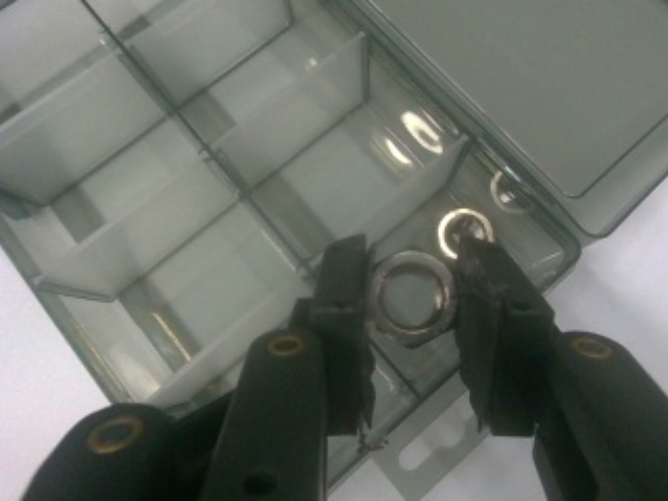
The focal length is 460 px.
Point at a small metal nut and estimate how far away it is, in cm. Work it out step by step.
Position in the image: (412, 337)
Opposite edges: (413, 251), (413, 347)
Size in pixels = 347 - 251 = 96 px
True size ~ 2.0 cm
Depth = focal length * true size / size in pixels = 460 * 2.0 / 96 = 9.6 cm
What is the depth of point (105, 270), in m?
0.150
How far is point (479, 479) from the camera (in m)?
0.156
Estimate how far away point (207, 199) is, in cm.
15.9
